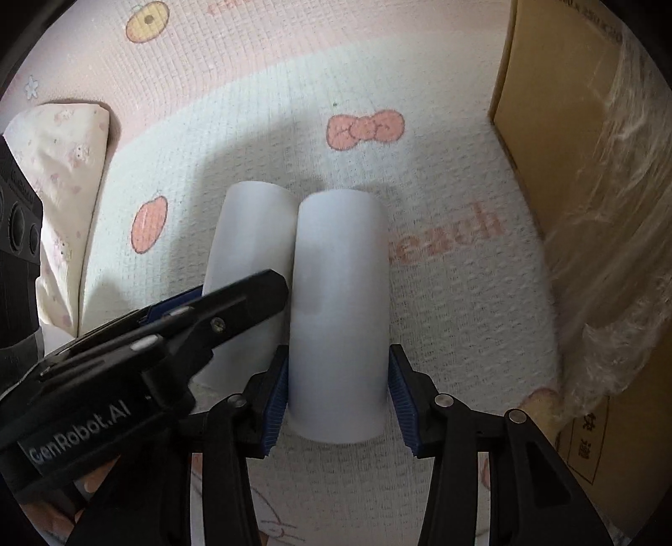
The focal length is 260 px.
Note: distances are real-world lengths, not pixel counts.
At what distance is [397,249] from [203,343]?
9.8 centimetres

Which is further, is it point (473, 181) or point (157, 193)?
point (157, 193)

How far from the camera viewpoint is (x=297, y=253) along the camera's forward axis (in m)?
0.105

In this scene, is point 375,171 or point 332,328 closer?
point 332,328

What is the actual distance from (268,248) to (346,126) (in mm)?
106

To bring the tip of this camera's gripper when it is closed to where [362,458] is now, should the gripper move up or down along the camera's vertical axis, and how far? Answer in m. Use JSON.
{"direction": "down", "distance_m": 0.054}

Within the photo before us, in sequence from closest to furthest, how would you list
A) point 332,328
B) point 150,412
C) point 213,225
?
point 150,412, point 332,328, point 213,225

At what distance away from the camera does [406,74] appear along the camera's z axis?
0.485 ft

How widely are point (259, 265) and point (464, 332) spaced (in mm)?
98

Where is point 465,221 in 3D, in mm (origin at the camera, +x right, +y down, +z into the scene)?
(68, -32, 122)

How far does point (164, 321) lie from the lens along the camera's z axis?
0.064 meters

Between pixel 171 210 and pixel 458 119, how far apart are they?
218mm

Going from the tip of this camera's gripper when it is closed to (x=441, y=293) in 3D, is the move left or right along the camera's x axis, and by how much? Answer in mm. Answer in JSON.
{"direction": "right", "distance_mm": 50}

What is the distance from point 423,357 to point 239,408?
0.281ft

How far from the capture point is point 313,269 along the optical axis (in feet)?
0.324

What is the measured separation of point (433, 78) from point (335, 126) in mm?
93

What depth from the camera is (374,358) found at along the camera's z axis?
9.5 centimetres

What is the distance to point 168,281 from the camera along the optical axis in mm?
154

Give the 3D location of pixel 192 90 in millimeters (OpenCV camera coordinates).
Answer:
(-161, -215, 195)

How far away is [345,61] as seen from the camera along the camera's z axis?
162 mm

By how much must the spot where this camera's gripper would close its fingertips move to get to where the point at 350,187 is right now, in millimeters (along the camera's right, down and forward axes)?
(6, -90, 9)

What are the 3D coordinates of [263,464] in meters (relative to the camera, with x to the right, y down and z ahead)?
(-0.043, 0.106, 0.119)

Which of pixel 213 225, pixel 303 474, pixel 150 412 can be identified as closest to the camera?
pixel 150 412

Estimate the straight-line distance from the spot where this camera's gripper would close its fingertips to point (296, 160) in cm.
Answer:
11.9

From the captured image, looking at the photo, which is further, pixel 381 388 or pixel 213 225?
pixel 213 225

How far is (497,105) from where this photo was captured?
112mm

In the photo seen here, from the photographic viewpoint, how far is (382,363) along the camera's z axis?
97mm
